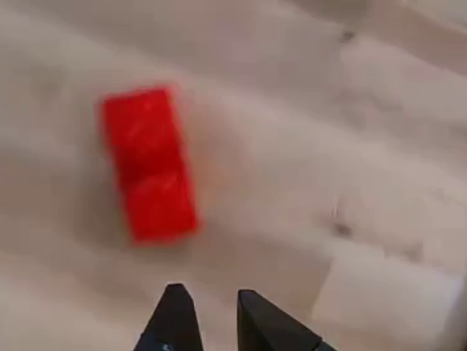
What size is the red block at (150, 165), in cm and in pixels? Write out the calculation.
Real size ≈ 5.8 cm
Edges: (133, 93), (168, 238)
Apparent size = sqrt((168 - 133)^2 + (238 - 93)^2) = 149 px
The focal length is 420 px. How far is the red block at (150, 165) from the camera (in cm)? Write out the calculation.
Distance from the camera = focal length * real size / apparent size = 420 * 5.8 / 149 = 16.3 cm
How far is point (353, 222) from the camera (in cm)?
20.7
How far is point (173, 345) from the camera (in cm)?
7.3
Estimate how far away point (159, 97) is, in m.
0.16
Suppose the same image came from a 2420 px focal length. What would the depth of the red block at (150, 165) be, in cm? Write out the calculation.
Distance from the camera = focal length * real size / apparent size = 2420 * 5.8 / 149 = 94.2 cm
